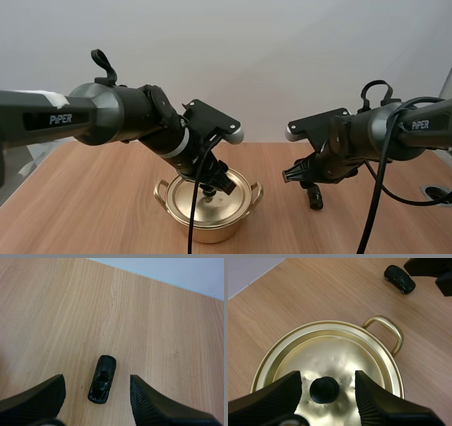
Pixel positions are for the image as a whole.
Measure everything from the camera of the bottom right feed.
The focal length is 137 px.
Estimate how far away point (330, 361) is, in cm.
16.3
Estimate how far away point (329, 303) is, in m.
0.271
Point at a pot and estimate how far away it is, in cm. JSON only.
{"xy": [333, 352], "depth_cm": 16.6}
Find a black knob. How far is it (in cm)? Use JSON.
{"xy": [324, 389], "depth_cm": 12.8}
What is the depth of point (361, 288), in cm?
27.9
